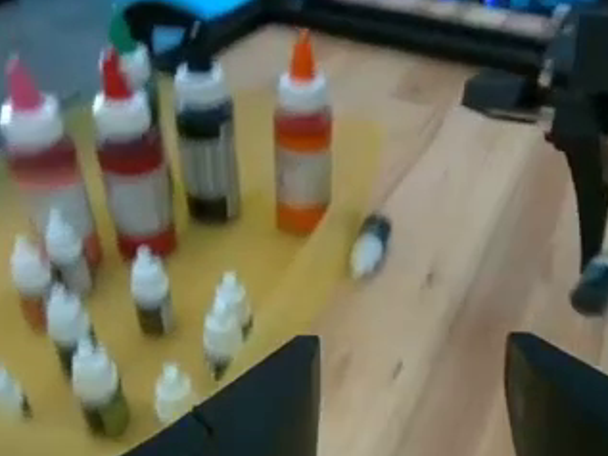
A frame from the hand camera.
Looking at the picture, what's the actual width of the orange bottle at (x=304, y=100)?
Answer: approx. 32mm
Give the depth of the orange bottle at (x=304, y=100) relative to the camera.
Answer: approx. 341mm
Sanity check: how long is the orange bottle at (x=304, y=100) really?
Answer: approx. 121mm
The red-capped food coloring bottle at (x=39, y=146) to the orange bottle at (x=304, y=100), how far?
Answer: approx. 136mm
